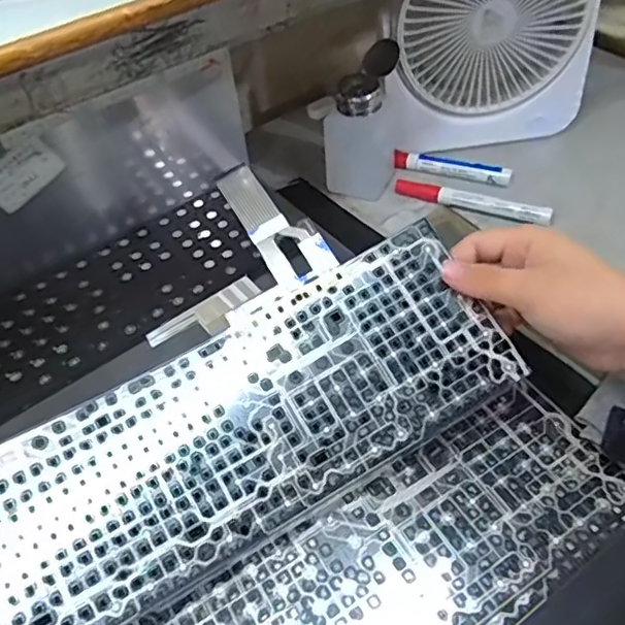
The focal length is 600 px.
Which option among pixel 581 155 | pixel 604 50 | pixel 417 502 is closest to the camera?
pixel 417 502

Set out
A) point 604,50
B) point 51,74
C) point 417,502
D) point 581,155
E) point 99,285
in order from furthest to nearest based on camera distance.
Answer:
1. point 604,50
2. point 581,155
3. point 99,285
4. point 417,502
5. point 51,74

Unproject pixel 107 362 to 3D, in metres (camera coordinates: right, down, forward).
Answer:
(-0.156, 0.038, 0.456)

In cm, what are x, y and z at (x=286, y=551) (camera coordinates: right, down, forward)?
(-1.5, 14.0, 34.9)

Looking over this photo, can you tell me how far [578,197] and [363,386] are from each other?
12.78 inches

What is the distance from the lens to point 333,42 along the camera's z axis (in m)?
0.724

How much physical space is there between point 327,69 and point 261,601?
61.8cm

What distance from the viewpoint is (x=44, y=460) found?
0.341 meters

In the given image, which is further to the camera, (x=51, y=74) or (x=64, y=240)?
(x=64, y=240)

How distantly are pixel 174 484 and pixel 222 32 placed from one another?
0.250m

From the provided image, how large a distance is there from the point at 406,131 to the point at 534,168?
0.424 ft

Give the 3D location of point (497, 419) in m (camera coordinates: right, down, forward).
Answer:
(0.122, 0.071, 0.394)

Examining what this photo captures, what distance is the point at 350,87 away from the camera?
51.1 centimetres

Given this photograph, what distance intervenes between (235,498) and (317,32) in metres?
0.574

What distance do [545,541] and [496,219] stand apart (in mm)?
289

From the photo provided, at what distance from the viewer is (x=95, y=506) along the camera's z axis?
333 mm

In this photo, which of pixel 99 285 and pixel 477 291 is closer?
pixel 477 291

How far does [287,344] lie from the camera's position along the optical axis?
0.380 meters

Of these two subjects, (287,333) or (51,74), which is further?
(287,333)

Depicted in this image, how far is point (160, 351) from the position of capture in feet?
1.512

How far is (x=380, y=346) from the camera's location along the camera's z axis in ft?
1.246

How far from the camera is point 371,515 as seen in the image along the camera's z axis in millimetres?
359

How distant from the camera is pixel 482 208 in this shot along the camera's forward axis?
1.756ft
